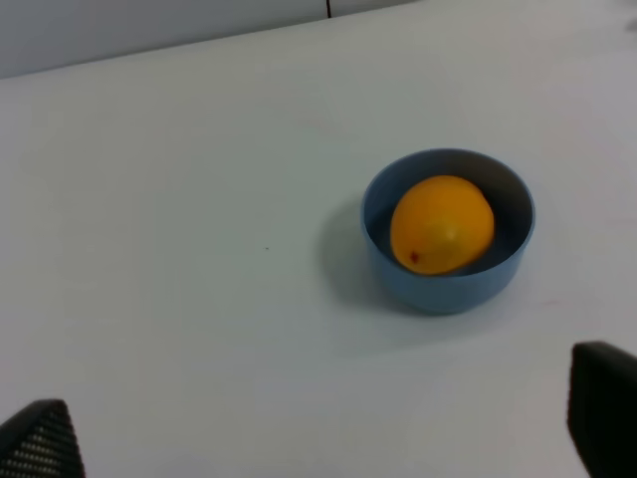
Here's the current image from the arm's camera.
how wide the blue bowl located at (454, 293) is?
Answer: I'd put it at 11.4 cm.
